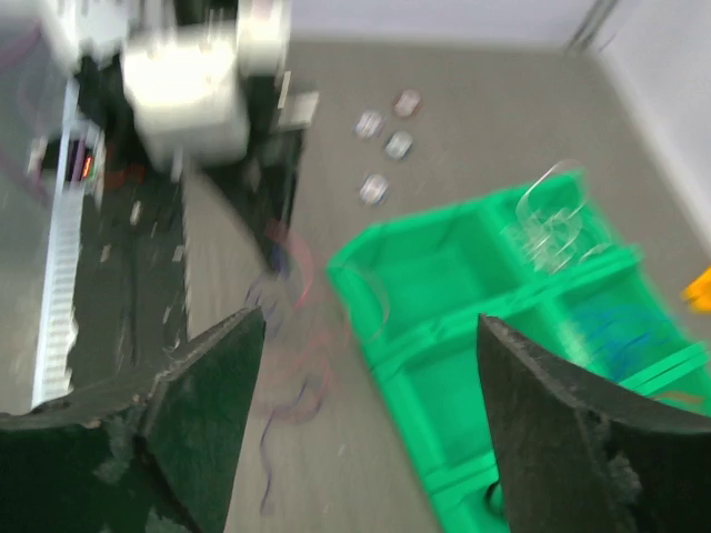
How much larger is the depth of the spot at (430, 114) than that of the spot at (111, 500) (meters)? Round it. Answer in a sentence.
The distance from the camera to the spot at (430, 114) exceeds that to the spot at (111, 500) by 0.62 m.
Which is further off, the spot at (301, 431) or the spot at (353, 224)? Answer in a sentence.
Of the spot at (301, 431) and the spot at (353, 224), the more remote from the camera is the spot at (353, 224).
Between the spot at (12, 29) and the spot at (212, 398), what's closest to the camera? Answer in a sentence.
Comparing the spot at (12, 29) with the spot at (212, 398), the nearer to the camera is the spot at (212, 398).
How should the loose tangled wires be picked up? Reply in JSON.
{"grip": "gentle pinch", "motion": "lift slowly", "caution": "avoid snagging or pulling hard"}
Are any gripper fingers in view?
Yes, two dark ones.
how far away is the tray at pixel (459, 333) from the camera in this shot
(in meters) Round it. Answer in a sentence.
The range from the camera to the tray at pixel (459, 333) is 0.44 m.
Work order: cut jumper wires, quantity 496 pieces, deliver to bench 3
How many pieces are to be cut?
496 pieces
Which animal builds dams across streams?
Beavers build dams across streams using branches and mud.
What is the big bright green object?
It is a plastic tray divided into compartments.
